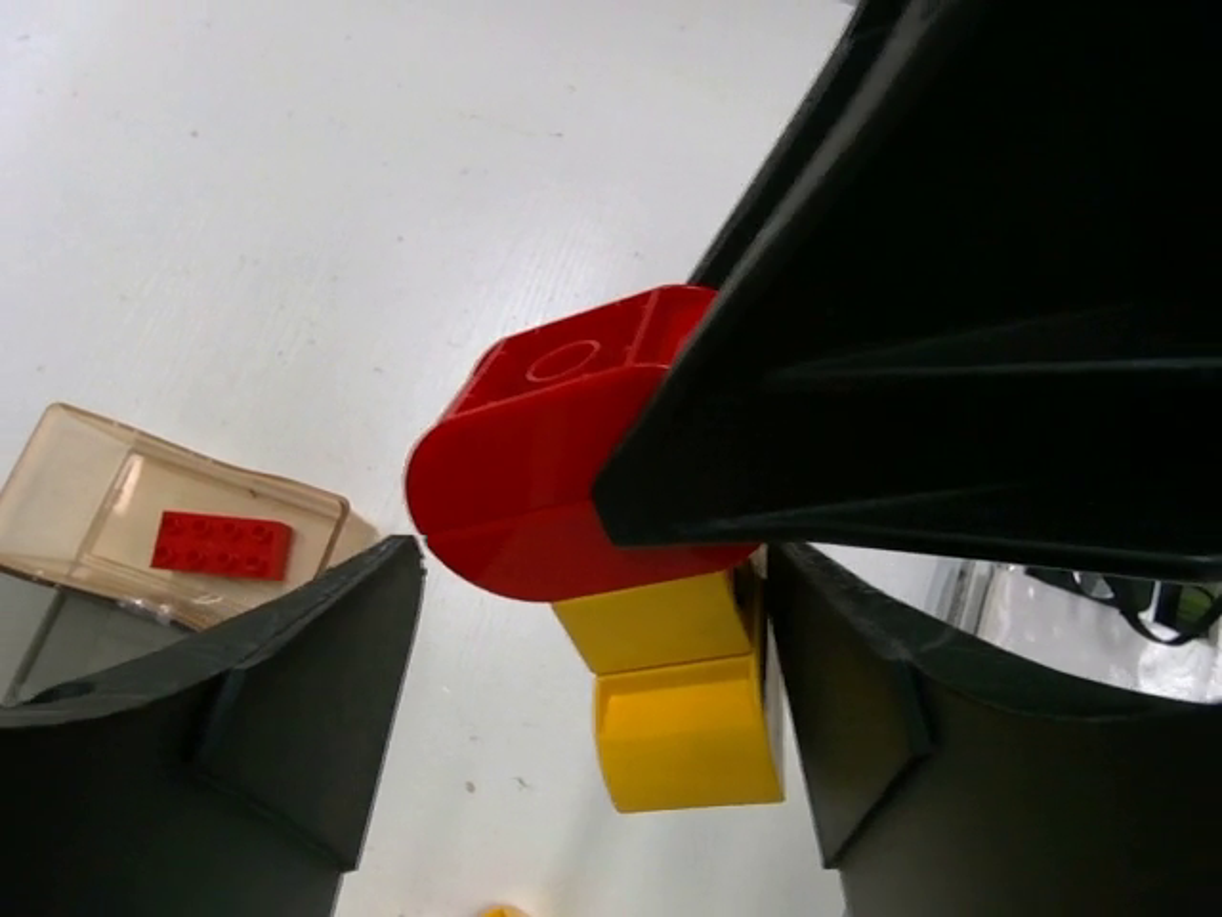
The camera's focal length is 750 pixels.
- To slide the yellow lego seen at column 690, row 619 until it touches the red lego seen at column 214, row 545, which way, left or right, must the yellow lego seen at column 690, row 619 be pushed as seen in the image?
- Left.
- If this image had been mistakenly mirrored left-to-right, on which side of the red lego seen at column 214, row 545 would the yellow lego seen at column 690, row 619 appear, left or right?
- Left.
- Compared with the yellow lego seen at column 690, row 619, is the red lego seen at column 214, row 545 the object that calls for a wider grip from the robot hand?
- Yes.
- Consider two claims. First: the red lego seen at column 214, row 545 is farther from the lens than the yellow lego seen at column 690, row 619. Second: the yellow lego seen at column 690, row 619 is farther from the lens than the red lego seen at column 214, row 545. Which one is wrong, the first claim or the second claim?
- The second claim.
